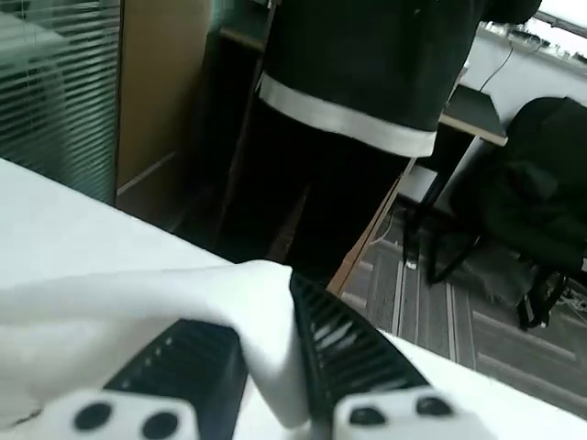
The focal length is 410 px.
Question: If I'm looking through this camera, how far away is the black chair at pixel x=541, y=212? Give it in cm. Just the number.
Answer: 196.2

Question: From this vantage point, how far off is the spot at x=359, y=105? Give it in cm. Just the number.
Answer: 81.5

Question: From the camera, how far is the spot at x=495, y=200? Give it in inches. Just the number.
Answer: 79.5

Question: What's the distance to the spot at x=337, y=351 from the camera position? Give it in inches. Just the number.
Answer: 3.8

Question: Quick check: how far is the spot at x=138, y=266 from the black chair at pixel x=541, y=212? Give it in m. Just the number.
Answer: 1.960

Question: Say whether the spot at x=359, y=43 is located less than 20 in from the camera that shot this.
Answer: nope

